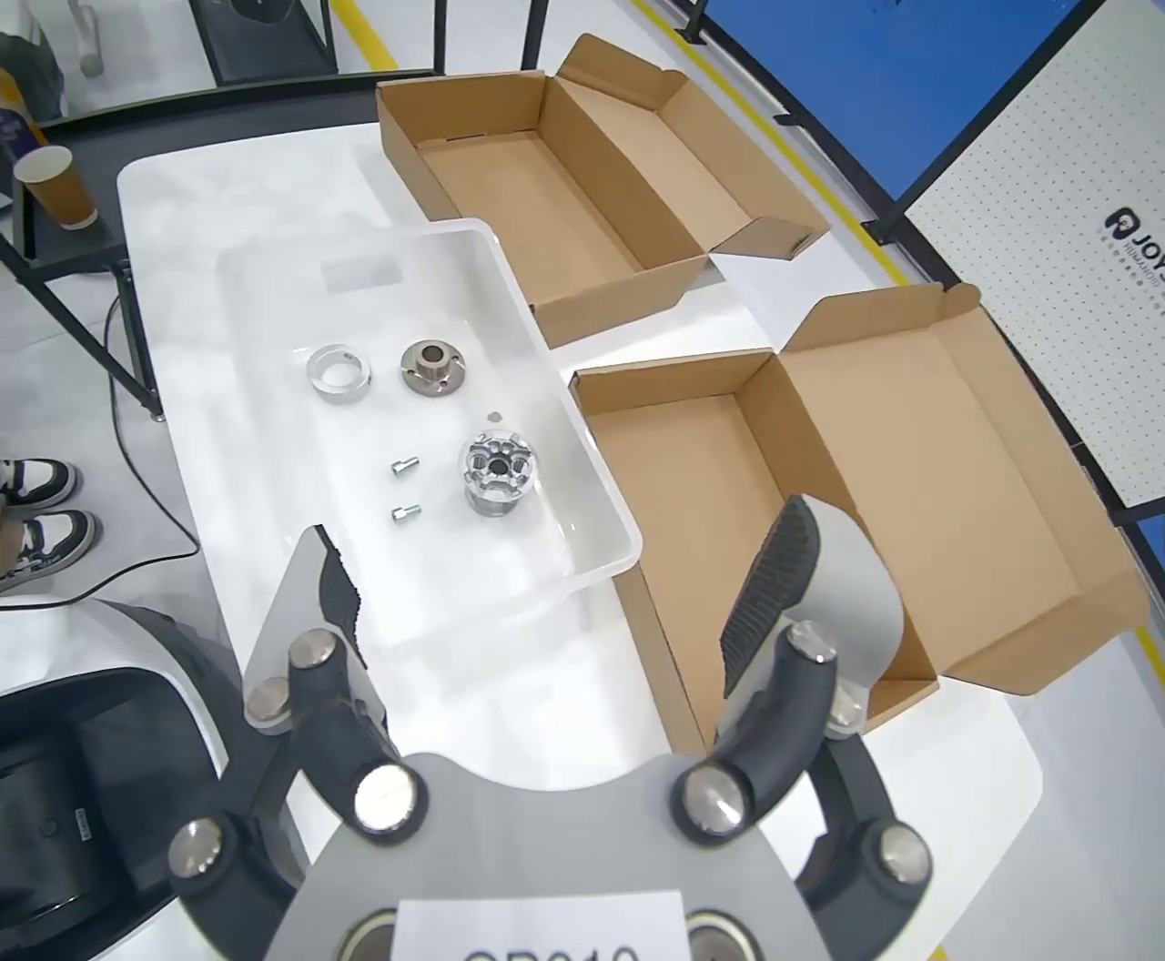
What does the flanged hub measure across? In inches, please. 2.2 in
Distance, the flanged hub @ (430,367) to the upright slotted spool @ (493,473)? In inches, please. 5.0 in
